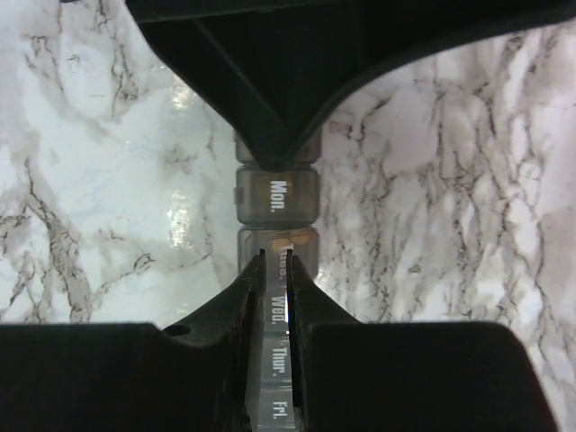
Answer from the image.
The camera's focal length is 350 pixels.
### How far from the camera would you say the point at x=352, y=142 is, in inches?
7.2 in

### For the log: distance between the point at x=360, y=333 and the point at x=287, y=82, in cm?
8.8 cm

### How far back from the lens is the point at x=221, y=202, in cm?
18.9 cm

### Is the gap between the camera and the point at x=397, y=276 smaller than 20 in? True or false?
true

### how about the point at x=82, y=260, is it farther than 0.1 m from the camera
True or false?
true

